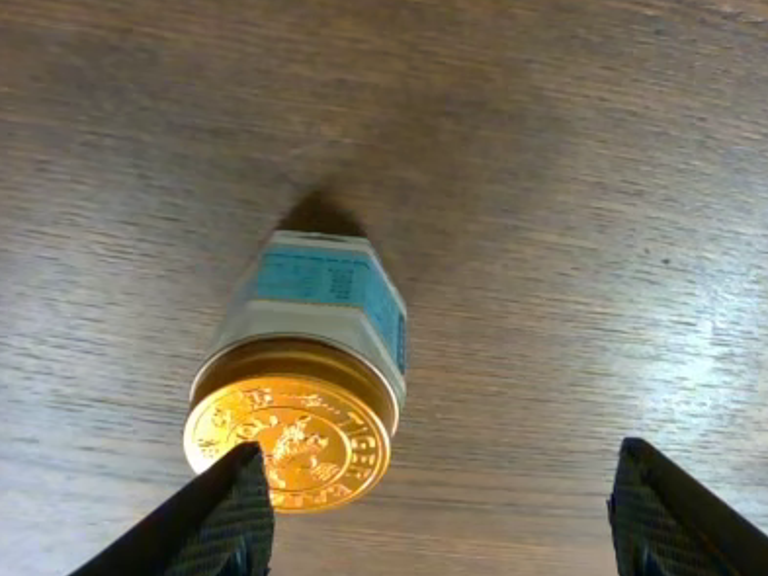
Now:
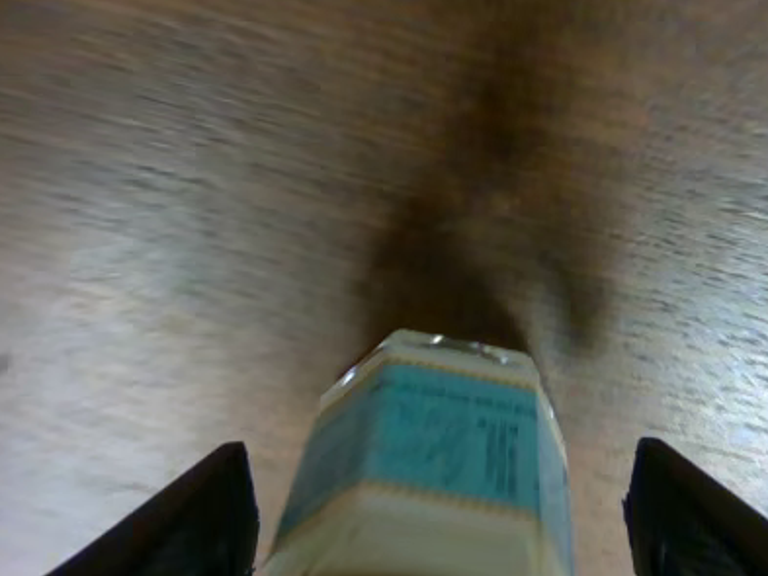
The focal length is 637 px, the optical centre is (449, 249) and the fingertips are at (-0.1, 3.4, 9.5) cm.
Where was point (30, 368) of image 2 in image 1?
[14, 303]
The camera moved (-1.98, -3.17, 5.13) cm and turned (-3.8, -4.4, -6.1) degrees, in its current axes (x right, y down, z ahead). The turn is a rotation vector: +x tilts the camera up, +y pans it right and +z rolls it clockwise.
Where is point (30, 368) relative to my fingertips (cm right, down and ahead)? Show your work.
Same point in image 1: (14, 303)
Lens distortion: small
Corrected for the turn = (14, 303) rotated by (3.8, 4.4, 6.1) degrees = (82, 217)
Parallax in y = 217 - 368 = -151 px
Pixels from centre = 217 - 249 = -32 px
Depth = (focal length × move down - pixels from centre × move ahead) / parallax = (637 × (-3.17) - (-32) × 5.13) / (-151) = (-2019.29 - (-164.16)) / (-151) = -1855.13 / (-151) = 12.3 cm
Right of the camera = (x - centre x) × depth / focal length = (30 - 449) × 12.3 / 637 = -8.1 cm
Down from the camera = (y - centre y) × depth / focal length = (368 - 249) × 12.3 / 637 = 2.3 cm
From the fingertips = (right, down, depth) - fingertips = (-8.1, 2.3, 12.3) - (-0.1, 3.4, 9.5) = (-8.0, -1.1, 2.8) cm
If I closed now, would that point be between the fingertips? no
